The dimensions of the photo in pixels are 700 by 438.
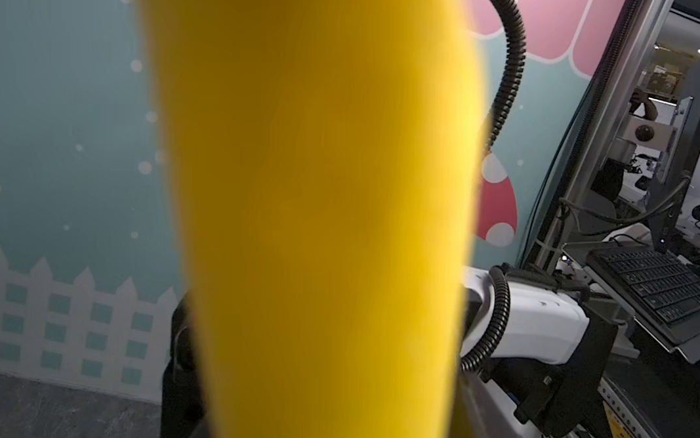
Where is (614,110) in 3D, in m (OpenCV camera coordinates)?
(0.379, -0.147, 0.611)

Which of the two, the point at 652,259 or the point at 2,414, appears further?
the point at 652,259

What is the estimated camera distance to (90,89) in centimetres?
56.4

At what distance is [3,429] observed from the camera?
609mm

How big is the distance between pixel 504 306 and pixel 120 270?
1.845 ft

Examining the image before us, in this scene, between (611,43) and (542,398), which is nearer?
(542,398)

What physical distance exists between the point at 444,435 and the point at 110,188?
0.641 metres

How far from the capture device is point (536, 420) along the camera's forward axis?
0.449m

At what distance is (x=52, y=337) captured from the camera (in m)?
0.708

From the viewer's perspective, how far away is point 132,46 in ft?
1.792

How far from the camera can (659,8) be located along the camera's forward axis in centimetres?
56.1

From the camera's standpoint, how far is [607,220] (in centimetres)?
67.1

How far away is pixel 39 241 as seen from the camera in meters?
0.644

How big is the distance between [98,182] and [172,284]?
0.176 metres

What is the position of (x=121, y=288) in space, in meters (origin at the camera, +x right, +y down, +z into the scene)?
(-0.341, 0.091, 0.683)

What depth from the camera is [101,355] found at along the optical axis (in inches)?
28.64

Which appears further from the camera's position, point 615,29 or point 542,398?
point 615,29

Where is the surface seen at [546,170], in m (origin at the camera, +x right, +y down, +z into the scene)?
(0.301, -0.073, 0.669)

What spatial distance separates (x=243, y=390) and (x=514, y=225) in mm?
681

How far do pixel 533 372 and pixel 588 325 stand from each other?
2.60 inches

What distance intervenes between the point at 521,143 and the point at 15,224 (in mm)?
737

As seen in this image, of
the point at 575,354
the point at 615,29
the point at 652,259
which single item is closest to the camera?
the point at 575,354

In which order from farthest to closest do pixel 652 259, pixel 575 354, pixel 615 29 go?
1. pixel 652 259
2. pixel 615 29
3. pixel 575 354
